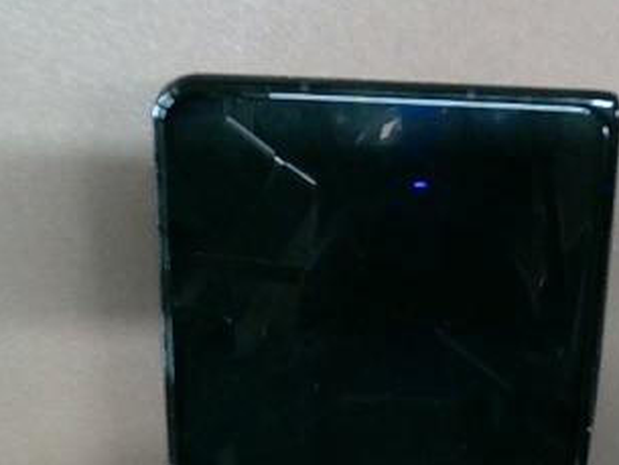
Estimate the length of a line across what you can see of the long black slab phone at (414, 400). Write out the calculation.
Actual span ≈ 7.0 cm
Endpoints: (167, 400), (595, 400)
Span in the image = 595 − 167 = 428 px
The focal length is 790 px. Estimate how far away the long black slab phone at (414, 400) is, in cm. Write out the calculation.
Distance from the camera = focal length × actual span / span in the image = 790 × 7.0 / 428 = 12.9 cm
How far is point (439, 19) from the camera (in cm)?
13.8
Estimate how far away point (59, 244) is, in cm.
13.2
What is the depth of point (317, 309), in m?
0.125
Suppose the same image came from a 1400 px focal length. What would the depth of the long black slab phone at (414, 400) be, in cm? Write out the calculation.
Distance from the camera = focal length × actual span / span in the image = 1400 × 7.0 / 428 = 22.9 cm
